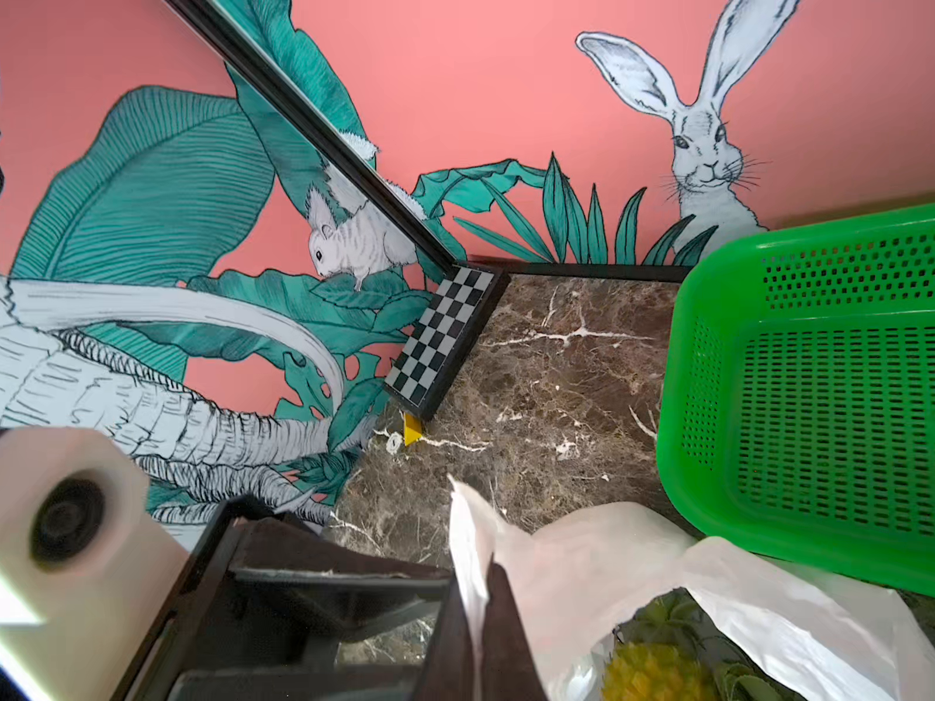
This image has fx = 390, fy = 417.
Keeping the pineapple @ (658, 670) visible while masking the handle @ (465, 545), from which side of the image should a card slide in: right or left?
Answer: Left
With x increasing rightward in the image, would sorting the list [the pineapple @ (658, 670), the handle @ (465, 545)] by ascending x leave it unchanged?
Answer: No
Cutting a taut straight cable from the camera to each object, which object, the handle @ (465, 545) or the pineapple @ (658, 670), gets the longer cable?
Answer: The pineapple
If a flash went off at the camera, which object would its light reach last, the handle @ (465, 545) or the pineapple @ (658, 670)?
Answer: The pineapple
